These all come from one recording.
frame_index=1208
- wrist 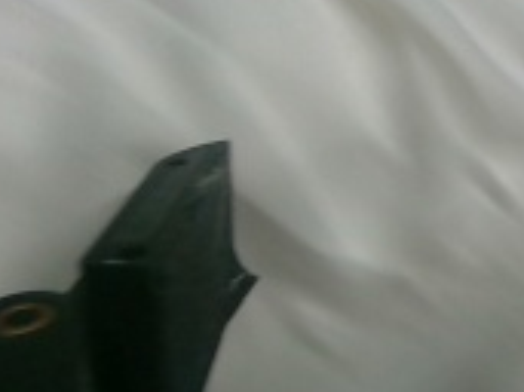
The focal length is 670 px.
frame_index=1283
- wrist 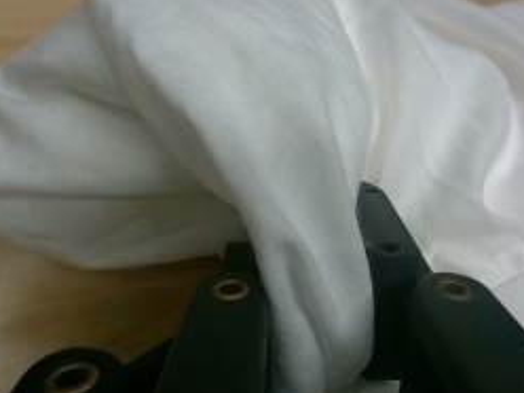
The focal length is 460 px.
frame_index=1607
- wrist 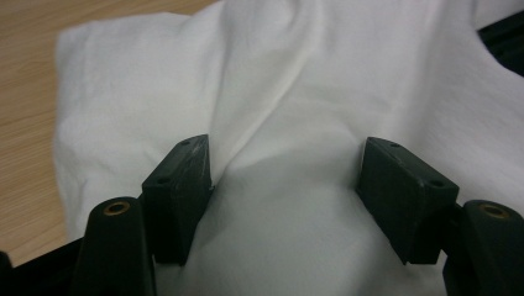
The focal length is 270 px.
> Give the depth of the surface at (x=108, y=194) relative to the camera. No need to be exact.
0.12 meters
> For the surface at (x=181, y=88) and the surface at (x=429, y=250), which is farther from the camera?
The surface at (x=181, y=88)
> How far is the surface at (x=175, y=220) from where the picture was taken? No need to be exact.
0.07 meters
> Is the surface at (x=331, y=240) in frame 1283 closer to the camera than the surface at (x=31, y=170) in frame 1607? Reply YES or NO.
YES
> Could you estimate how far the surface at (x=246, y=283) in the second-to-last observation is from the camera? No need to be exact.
0.08 meters
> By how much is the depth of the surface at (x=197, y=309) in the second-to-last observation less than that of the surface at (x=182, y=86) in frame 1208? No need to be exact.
0.13 meters
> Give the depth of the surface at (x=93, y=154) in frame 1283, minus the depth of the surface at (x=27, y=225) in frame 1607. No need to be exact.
-0.05 meters
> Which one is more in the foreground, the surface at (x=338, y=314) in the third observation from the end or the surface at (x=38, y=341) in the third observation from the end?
The surface at (x=38, y=341) in the third observation from the end
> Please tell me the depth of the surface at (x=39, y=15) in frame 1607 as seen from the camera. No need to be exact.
0.28 meters
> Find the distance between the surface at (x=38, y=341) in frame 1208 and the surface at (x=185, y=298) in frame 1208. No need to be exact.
0.02 meters
